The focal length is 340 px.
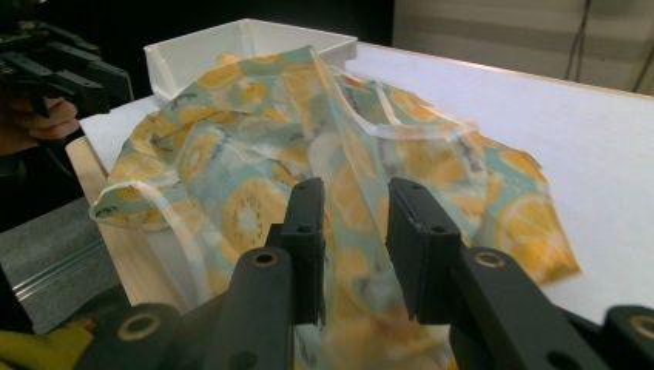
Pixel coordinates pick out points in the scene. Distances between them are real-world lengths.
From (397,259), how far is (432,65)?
1.673 ft

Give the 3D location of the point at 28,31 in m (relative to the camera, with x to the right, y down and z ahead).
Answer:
(-0.253, -0.130, 0.284)

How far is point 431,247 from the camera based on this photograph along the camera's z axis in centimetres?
7.4

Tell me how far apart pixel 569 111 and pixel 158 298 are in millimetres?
456

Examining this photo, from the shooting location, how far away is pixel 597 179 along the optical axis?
0.29 metres

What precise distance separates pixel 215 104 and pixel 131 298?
0.527ft

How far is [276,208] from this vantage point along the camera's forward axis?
180 millimetres

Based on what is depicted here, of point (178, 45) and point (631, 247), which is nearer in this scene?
point (631, 247)

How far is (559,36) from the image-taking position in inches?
49.81

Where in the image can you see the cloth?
(324, 147)

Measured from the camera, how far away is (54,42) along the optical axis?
0.29 metres

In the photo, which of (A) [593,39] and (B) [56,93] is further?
(A) [593,39]

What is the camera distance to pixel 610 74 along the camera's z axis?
1247mm

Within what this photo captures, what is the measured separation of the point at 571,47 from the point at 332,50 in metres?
1.30

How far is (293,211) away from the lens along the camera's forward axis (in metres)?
0.09

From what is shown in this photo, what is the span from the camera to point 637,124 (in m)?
0.34

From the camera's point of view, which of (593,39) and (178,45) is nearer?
(178,45)

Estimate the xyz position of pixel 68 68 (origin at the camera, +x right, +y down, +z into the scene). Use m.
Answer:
(-0.223, -0.100, 0.288)
